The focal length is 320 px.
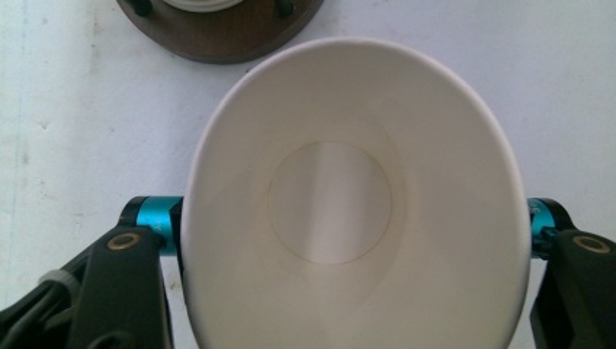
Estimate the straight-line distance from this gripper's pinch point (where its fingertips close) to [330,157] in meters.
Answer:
0.016

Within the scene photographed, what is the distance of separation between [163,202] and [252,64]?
0.286 feet

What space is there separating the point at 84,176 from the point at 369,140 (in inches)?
5.63

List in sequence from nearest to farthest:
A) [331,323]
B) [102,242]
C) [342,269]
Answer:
[102,242]
[331,323]
[342,269]

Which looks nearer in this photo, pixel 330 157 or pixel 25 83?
pixel 330 157

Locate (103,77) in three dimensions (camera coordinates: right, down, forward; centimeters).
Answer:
(-10.2, -4.8, 15.6)

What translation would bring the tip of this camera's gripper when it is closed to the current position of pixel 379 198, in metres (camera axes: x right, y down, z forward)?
(0.018, 0.002, 0.007)

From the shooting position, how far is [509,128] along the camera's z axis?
0.139 m

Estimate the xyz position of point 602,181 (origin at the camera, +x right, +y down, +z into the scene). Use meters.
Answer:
(0.127, 0.003, 0.135)

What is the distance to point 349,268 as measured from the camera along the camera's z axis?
0.119 meters

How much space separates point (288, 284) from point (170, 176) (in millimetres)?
87

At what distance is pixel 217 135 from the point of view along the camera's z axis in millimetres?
72

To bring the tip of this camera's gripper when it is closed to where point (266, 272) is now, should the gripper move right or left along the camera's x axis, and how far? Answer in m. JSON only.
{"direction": "left", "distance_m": 0.022}

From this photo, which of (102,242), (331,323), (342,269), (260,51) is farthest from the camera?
(260,51)

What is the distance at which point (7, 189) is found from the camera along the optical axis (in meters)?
0.161

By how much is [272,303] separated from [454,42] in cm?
13.2

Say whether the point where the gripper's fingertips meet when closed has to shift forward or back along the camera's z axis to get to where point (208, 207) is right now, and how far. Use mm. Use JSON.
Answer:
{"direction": "back", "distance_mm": 37}

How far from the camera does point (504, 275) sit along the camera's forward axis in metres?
0.069

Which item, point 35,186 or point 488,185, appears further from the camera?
point 35,186

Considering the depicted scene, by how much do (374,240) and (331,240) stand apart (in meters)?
0.016

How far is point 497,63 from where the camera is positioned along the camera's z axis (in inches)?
5.47

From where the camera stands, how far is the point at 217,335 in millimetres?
68

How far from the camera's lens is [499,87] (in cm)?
13.9

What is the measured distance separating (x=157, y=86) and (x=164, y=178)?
0.045m

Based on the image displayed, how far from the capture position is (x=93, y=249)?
65 millimetres

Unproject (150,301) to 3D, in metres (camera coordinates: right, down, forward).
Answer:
(-0.027, 0.022, 0.054)

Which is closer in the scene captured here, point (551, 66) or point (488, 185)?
point (488, 185)
